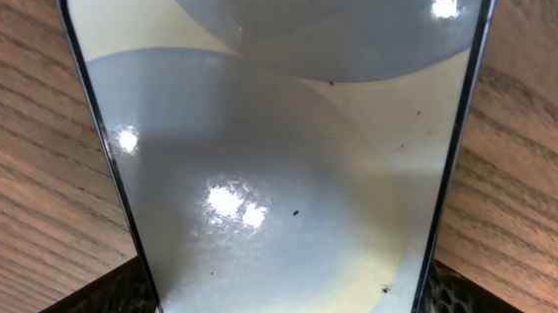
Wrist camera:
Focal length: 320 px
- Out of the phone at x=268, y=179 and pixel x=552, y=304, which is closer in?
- The phone at x=268, y=179.
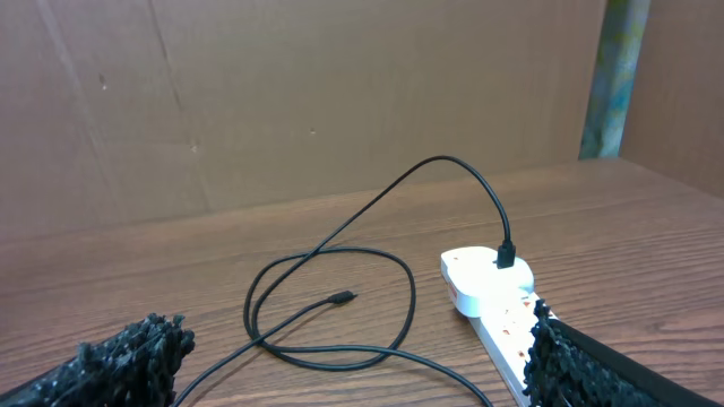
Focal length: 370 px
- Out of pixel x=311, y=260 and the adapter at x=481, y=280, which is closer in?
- The adapter at x=481, y=280.
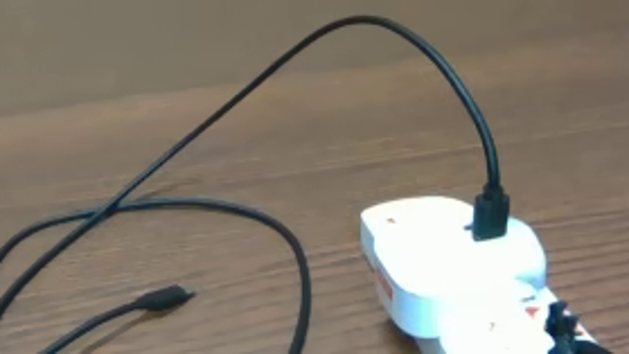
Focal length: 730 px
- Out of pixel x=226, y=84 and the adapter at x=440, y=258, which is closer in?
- The adapter at x=440, y=258.
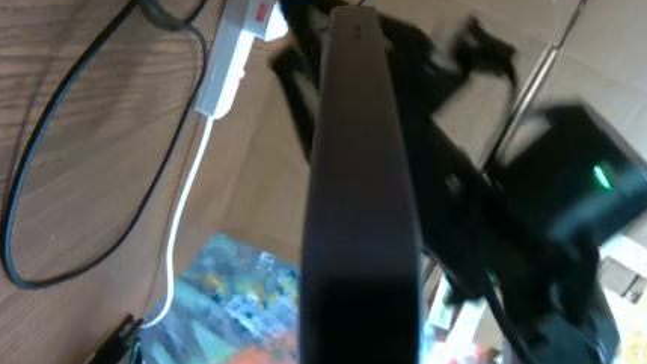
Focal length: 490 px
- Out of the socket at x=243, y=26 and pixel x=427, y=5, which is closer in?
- The socket at x=243, y=26.
